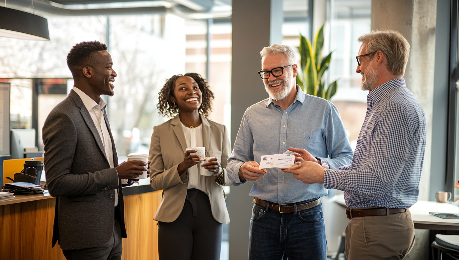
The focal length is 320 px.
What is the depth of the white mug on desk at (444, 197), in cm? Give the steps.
Edge pixels: (435, 196), (451, 196)
Actual span ≈ 16.1 cm
Span in pixels = 451 - 435 = 16 px
Distance = focal length * actual span / span in pixels = 320 * 16.1 / 16 = 322.0 cm
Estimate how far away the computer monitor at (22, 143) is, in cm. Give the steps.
Edge pixels: (22, 128), (22, 158)
Actual span ≈ 35.4 cm
Span in pixels = 158 - 128 = 30 px
Distance = focal length * actual span / span in pixels = 320 * 35.4 / 30 = 377.6 cm
